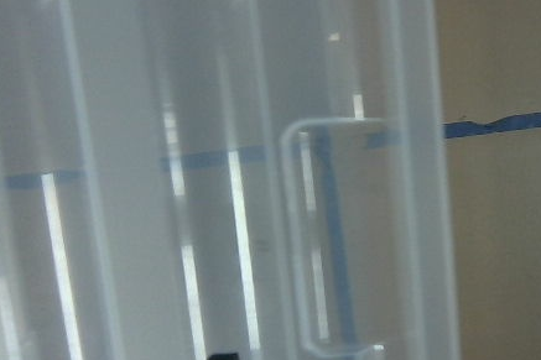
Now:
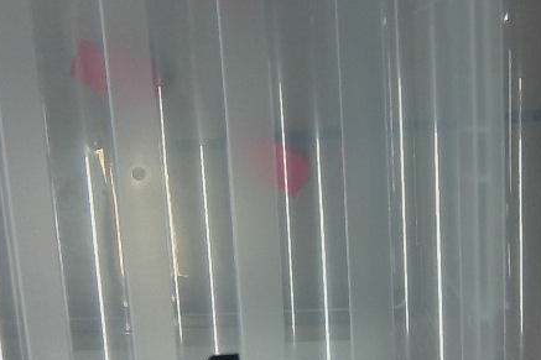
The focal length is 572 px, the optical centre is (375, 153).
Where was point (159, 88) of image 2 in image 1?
out of view
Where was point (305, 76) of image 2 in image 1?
out of view
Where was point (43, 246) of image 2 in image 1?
out of view
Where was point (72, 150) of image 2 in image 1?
out of view
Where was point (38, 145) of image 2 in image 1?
out of view
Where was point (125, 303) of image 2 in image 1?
out of view
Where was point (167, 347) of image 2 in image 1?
out of view
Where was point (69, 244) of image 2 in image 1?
out of view
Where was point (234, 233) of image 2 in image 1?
out of view
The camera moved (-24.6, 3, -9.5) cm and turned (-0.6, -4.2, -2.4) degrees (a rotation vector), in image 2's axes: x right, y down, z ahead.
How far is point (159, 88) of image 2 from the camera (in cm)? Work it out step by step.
Same point in image 1: out of view, so can't triangulate
Depth by eye ≈ 32.7 cm
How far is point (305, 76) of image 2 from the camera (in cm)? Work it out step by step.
Same point in image 1: out of view, so can't triangulate
Depth by eye ≈ 33.0 cm
